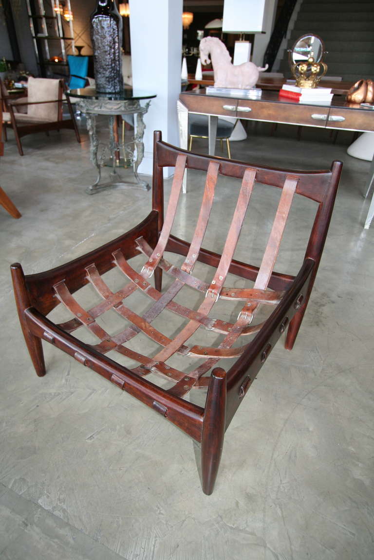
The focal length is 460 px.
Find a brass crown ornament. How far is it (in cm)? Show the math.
Position in the image: (308, 72)
Edge pixels: (293, 76), (327, 67)
Span in pixels = sqrt((327 - 293)^2 + (76 - 67)^2) = 35 px
Physical span ≈ 20.7 cm
Distance from the camera = focal length * physical span / span in pixels = 460 * 20.7 / 35 = 272.1 cm
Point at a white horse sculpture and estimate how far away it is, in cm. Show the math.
Position in the image: (226, 66)
Edge pixels: (200, 44), (254, 85)
Span in pixels = sqrt((254 - 200)^2 + (85 - 44)^2) = 68 px
Physical span ≈ 43.0 cm
Distance from the camera = focal length * physical span / span in pixels = 460 * 43.0 / 68 = 290.9 cm
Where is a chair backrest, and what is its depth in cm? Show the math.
Position in the image: (263, 176)
Edge pixels: (154, 158), (332, 206)
Span in pixels = sqrt((332 - 154)^2 + (206 - 158)^2) = 184 px
Physical span ≈ 67.1 cm
Distance from the camera = focal length * physical span / span in pixels = 460 * 67.1 / 184 = 167.7 cm
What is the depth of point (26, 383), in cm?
172.6
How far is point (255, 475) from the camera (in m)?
1.50
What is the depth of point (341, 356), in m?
1.87
